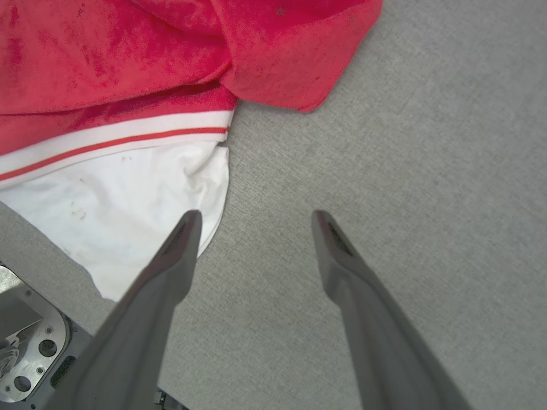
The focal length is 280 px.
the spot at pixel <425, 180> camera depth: 7.4 inches
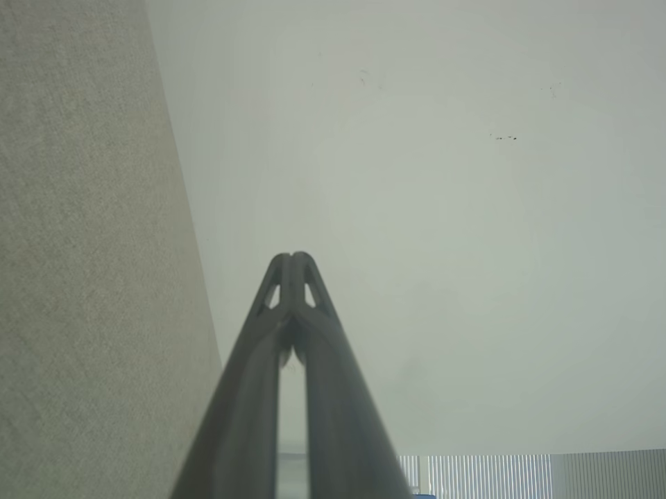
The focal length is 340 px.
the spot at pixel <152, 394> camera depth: 10.8 inches
